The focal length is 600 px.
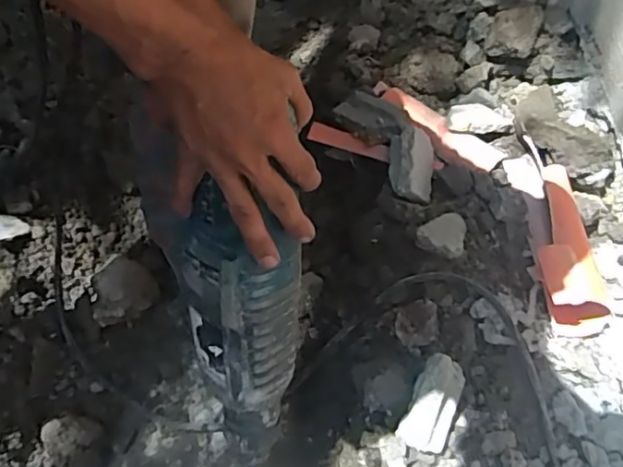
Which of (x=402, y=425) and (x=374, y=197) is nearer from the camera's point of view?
(x=402, y=425)

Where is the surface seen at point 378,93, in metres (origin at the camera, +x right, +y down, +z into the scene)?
(0.096, -0.199, 0.836)

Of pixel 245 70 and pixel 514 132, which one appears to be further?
pixel 514 132

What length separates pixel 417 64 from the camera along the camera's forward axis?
83.7 centimetres

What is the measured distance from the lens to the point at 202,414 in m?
0.706

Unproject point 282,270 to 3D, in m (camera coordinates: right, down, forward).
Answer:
(-0.021, 0.028, 0.449)

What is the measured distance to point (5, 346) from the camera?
2.194 ft

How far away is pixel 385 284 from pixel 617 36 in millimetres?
430

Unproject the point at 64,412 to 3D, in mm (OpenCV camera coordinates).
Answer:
(-272, 197, 684)

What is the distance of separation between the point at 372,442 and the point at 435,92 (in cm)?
48.6

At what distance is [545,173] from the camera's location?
0.675 meters

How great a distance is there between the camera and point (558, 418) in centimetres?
55.7

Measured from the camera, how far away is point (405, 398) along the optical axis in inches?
23.15

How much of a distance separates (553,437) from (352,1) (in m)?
0.770

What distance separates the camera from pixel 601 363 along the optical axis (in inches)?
23.28

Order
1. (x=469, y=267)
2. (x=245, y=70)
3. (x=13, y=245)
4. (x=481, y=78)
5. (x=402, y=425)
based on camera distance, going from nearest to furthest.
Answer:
(x=245, y=70) < (x=402, y=425) < (x=469, y=267) < (x=13, y=245) < (x=481, y=78)

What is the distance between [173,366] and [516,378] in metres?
0.401

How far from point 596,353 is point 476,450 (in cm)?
16.3

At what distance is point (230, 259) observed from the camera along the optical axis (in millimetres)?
429

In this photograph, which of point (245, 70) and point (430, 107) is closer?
point (245, 70)

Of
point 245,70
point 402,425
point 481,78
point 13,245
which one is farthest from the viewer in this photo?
point 481,78

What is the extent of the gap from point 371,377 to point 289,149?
1.020ft

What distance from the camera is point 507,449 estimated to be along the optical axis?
547 mm
